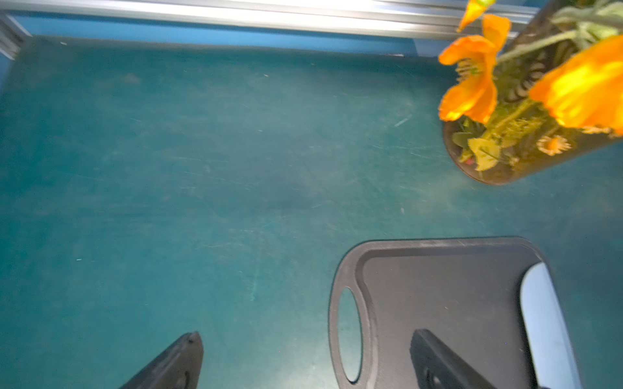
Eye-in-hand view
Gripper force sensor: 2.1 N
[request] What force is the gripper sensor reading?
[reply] The gripper force sensor reads 2.1 N.
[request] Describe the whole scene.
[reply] A dark green surface fills most of the view, with a silver metal rail running along the top edge. A grey board with a handle slot is at the lower right, with a pale, flat, blade-like object on its right side, and a clear container of orange flowers stands at the upper right. Two dark gripper fingers poke in from the bottom.
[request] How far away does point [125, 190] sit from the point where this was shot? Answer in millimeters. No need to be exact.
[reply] The distance from the camera to point [125, 190] is 278 millimetres.
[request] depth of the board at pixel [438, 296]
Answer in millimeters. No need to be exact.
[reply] The range from the camera to the board at pixel [438, 296] is 278 millimetres.
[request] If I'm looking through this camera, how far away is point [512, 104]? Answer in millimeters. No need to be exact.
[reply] The distance between the lens and point [512, 104] is 251 millimetres.
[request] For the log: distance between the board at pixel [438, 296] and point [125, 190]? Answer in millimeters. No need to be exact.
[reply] A string stretched from the board at pixel [438, 296] to point [125, 190] would measure 419 millimetres.
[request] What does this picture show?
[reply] It shows a green tabletop with a grey cutting board and a clear container of orange flowers on it, seen from above a gripper's dark fingers.
